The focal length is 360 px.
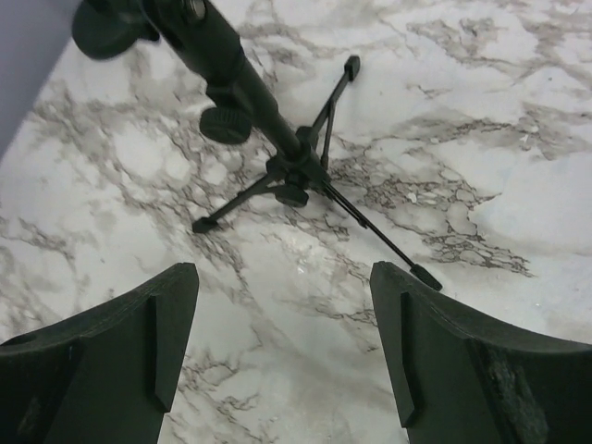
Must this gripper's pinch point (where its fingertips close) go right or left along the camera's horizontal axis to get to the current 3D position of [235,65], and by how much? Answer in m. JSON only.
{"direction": "left", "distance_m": 0.019}

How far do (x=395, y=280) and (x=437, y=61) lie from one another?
0.781 ft

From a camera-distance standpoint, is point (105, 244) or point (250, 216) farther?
point (105, 244)

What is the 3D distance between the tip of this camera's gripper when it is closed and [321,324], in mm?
130

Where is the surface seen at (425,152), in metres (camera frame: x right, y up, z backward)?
(0.095, 0.054, -0.272)

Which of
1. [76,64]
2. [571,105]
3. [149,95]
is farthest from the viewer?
[76,64]

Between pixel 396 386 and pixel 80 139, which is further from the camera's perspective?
pixel 80 139

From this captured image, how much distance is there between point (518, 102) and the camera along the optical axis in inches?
10.22

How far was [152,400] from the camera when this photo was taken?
0.339 ft

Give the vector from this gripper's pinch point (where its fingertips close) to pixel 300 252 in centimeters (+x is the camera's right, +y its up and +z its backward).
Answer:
(0.7, -0.3, -13.5)

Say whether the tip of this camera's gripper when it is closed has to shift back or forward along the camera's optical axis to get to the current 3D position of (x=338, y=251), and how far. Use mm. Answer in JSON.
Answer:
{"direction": "forward", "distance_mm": 126}

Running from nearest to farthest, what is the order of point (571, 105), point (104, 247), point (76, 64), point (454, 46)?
point (571, 105) < point (454, 46) < point (104, 247) < point (76, 64)

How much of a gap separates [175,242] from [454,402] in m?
0.29

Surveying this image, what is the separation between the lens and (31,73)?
456mm

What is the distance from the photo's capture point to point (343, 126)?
299 millimetres

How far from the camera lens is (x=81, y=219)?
0.37 metres

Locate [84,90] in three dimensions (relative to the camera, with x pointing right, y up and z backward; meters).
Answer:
(-0.247, 0.155, -0.415)

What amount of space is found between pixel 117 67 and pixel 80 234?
0.19m

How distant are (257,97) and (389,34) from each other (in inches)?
7.99

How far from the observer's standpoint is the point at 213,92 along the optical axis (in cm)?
14.6

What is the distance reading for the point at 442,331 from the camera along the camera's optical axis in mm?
78

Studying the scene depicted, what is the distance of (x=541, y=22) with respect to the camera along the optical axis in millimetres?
268

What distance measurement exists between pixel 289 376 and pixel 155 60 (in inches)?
13.65

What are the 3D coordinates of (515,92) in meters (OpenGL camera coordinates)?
(0.158, 0.096, -0.262)

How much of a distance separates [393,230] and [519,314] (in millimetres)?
96

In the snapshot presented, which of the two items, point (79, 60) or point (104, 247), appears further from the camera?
point (79, 60)

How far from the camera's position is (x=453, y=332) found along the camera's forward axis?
0.248 feet
